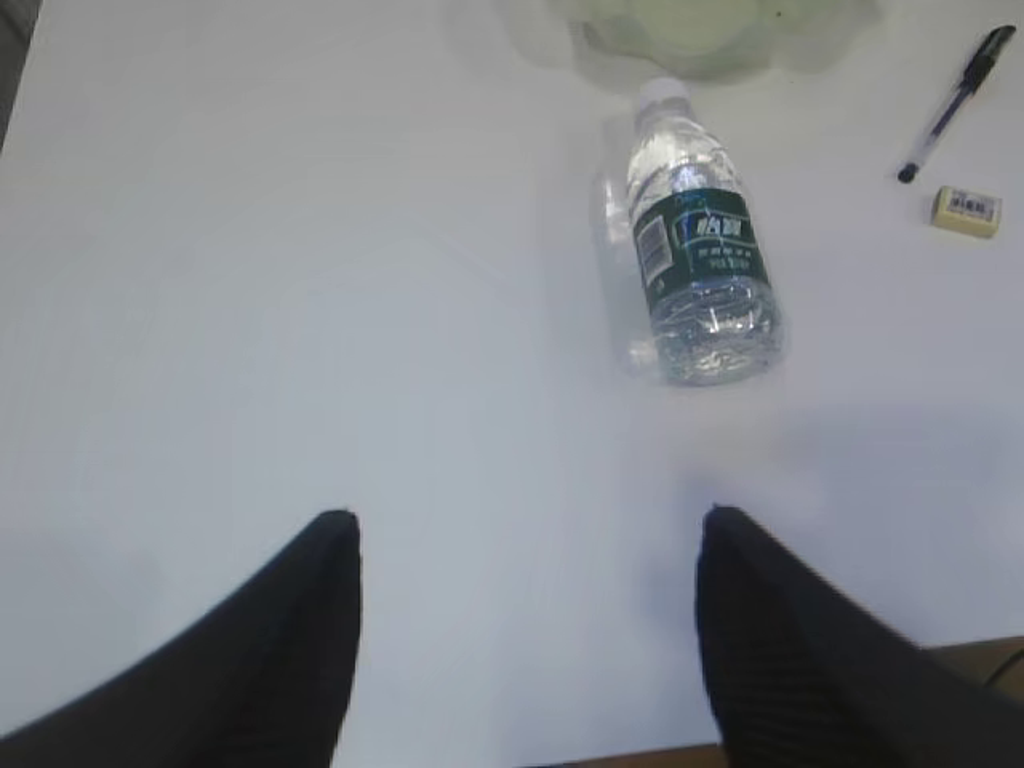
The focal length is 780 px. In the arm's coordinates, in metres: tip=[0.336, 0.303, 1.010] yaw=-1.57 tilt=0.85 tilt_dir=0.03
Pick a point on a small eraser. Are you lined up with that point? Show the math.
Small eraser: at (965, 212)
Going straight down, the gripper lands at: (534, 696)
Gap right in the picture ≈ 0.235 m
Gap up in the picture ≈ 0.244 m
Picture right, in the arm's axes = (cos(yaw), sin(yaw)) = (cos(-1.57), sin(-1.57)) = (0.001, -1.000)
Picture up, in the arm's axes = (-sin(yaw), cos(yaw)) = (1.000, 0.001)
Move = gap right · picture right + gap up · picture up = 0.235 · (0.001, -1.000) + 0.244 · (1.000, 0.001) = (0.244, -0.235) m
Target = tip + move = (0.336, 0.303) + (0.244, -0.235) = (0.580, 0.068) m
Length of the move = √(0.244² + (-0.235)²) = 0.339 m
Lined up (within 0.02 m)? 0.339 ≥ 0.02, so no
